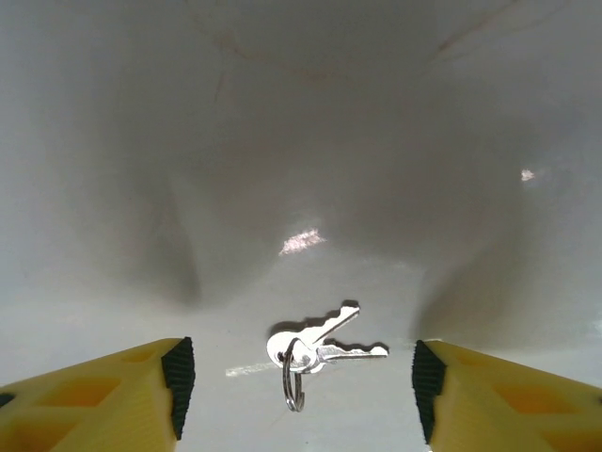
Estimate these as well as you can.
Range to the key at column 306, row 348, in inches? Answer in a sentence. The key at column 306, row 348 appears at a camera distance of 4.1in.
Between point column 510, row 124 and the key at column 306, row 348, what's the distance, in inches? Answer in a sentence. From point column 510, row 124 to the key at column 306, row 348 it is 2.9in.
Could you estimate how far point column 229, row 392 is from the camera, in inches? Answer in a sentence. The z-distance from the camera to point column 229, row 392 is 4.7in.
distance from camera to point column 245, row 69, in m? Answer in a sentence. The distance from the camera to point column 245, row 69 is 0.068m.
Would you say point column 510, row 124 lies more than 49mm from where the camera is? Yep
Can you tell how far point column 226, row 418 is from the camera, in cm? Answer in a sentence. From the lens, point column 226, row 418 is about 12.9cm away.
